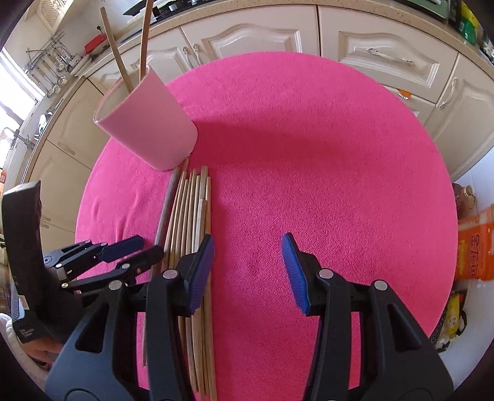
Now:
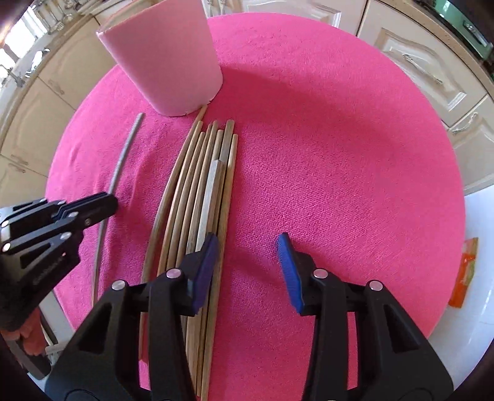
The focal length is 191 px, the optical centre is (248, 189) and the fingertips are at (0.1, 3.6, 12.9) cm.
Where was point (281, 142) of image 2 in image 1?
[244, 175]
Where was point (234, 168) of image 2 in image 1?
[210, 203]
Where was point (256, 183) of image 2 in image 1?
[229, 210]
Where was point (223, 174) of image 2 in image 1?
[205, 209]
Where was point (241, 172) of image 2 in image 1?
[216, 205]
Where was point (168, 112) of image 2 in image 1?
[161, 167]
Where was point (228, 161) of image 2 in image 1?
[205, 198]
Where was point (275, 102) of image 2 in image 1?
[237, 143]
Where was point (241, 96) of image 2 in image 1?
[212, 144]
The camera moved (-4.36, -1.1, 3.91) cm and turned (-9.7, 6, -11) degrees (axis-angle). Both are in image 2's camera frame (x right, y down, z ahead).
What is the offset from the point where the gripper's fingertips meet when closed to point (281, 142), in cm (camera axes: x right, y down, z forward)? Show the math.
In image 1: (244, 175)
Lens distortion: small
Corrected for the turn = (244, 175) rotated by (9.7, -6, 11) degrees = (230, 139)
Shift in x = 230 - 281 = -51 px
Pixels from centre = 230 - 248 = -18 px
Depth = (focal length × move right - pixels from centre × move ahead) / shift = (191 × (-4.36) - (-18) × 3.91) / (-51) = (-832.76 - (-70.38)) / (-51) = -762.38 / (-51) = 14.9 cm
Right of the camera ≈ 2.7 cm
Down from the camera ≈ -3.9 cm
Offset = (right, down, depth) - fingertips = (2.7, -3.9, 14.9) - (0.1, 3.6, 12.9) = (2.6, -7.5, 2.0) cm
Would closing now pinch that exact spot? no
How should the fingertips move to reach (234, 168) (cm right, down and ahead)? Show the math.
In image 1: (210, 203)
Lens distortion: small
Corrected for the turn = (210, 203) rotated by (9.7, -6, 11) degrees = (190, 161)
Shift in x = 190 - 234 = -44 px
Pixels from centre = 190 - 248 = -58 px
Depth = (focal length × move right - pixels from centre × move ahead) / shift = (191 × (-4.36) - (-58) × 3.91) / (-44) = (-832.76 - (-226.78)) / (-44) = -605.98 / (-44) = 13.8 cm
Right of the camera = (x - centre x) × depth / focal length = (234 - 248) × 13.8 / 191 = -1.0 cm
Down from the camera = (y - centre y) × depth / focal length = (168 - 189) × 13.8 / 191 = -1.5 cm
Offset = (right, down, depth) - fingertips = (-1.0, -1.5, 13.8) - (0.1, 3.6, 12.9) = (-1.1, -5.1, 0.9) cm
Would closing now pinch that exact spot? no
